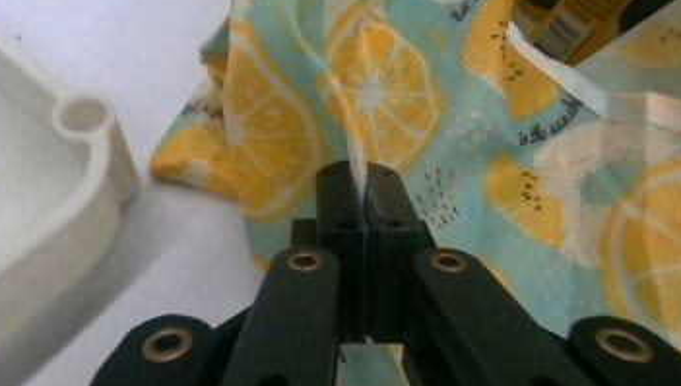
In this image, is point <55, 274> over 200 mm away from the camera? no
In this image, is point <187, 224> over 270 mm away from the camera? no
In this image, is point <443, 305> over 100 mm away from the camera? no
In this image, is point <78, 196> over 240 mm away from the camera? no
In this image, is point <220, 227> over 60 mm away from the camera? yes
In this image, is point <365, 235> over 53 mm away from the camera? yes
